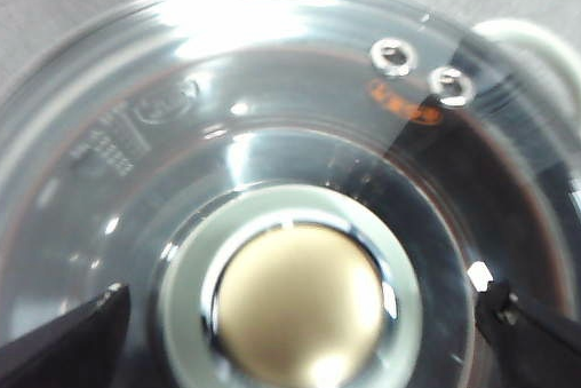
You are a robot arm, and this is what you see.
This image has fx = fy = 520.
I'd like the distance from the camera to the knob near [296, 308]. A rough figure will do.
12 cm.
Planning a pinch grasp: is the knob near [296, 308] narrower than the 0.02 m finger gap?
No
